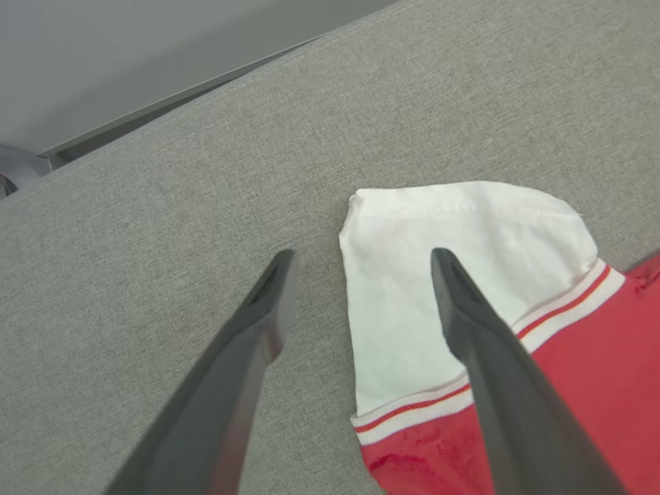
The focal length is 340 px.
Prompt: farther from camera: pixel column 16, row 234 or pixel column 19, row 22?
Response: pixel column 19, row 22

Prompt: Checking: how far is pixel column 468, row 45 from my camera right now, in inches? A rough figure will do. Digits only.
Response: 8

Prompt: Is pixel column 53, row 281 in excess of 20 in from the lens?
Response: Nope.

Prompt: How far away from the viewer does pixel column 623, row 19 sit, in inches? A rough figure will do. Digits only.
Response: 8

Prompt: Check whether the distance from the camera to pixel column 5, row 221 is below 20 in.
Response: Yep.

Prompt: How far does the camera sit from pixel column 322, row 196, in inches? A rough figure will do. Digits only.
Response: 8

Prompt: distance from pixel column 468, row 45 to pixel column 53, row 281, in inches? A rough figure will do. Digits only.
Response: 12

